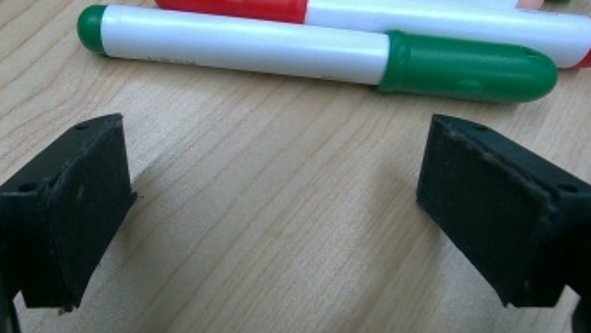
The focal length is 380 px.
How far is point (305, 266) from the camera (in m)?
0.09
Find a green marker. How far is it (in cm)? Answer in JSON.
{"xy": [442, 66], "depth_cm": 10.1}
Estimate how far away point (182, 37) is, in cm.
10.6
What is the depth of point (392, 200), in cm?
10.0
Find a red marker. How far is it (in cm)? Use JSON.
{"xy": [572, 39], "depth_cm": 10.6}
